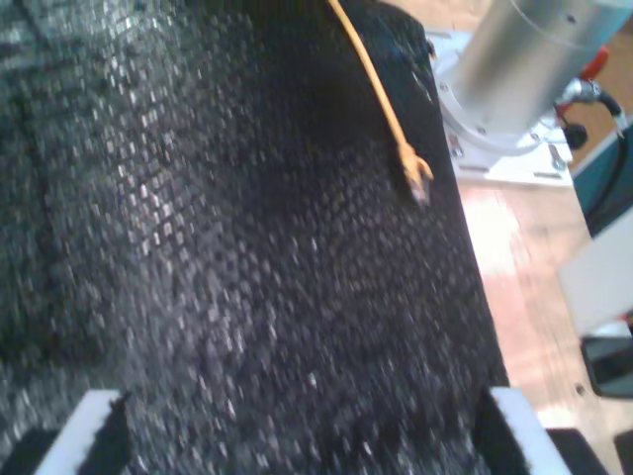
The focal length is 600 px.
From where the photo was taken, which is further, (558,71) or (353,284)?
(558,71)

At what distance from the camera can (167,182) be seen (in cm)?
35.5

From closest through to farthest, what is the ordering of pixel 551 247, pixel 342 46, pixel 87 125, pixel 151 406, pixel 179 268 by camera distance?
pixel 151 406
pixel 179 268
pixel 87 125
pixel 342 46
pixel 551 247

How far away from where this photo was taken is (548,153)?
0.57 meters

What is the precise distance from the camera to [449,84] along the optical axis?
1.858 ft

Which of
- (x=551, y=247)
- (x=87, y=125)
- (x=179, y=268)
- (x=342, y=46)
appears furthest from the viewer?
(x=551, y=247)

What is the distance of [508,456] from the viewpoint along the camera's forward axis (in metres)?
0.11

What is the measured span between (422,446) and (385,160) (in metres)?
0.19

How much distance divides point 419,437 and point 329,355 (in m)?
0.06

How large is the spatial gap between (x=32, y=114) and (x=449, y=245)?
26.8cm

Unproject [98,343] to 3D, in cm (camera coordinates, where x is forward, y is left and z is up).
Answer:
(29.9, 10.8, -5.0)

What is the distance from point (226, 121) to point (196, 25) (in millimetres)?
87

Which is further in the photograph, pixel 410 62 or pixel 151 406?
pixel 410 62

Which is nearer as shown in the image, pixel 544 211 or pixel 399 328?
pixel 399 328

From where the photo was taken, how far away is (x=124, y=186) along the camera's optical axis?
0.35 metres

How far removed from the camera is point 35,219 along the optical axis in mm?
322

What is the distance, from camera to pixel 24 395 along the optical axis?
10.95 inches

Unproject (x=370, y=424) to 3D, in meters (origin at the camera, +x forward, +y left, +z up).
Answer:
(0.316, -0.027, -0.095)

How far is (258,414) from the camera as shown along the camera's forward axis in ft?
0.99

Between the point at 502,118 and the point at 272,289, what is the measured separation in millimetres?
308

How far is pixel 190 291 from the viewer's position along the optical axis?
0.33 meters

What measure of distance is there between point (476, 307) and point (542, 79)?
22.9cm

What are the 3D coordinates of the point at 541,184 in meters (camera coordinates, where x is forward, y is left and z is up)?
(0.544, -0.201, 0.051)
